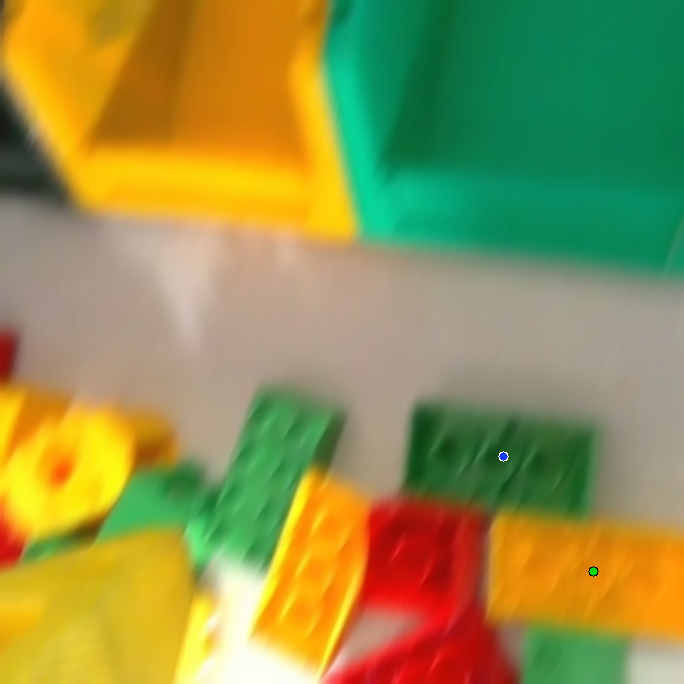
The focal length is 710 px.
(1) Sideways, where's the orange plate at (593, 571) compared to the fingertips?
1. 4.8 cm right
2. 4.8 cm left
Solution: 1
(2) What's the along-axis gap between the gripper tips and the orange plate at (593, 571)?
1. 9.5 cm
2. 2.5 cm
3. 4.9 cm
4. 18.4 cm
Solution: 1
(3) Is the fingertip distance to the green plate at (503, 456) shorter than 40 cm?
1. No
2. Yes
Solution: 2
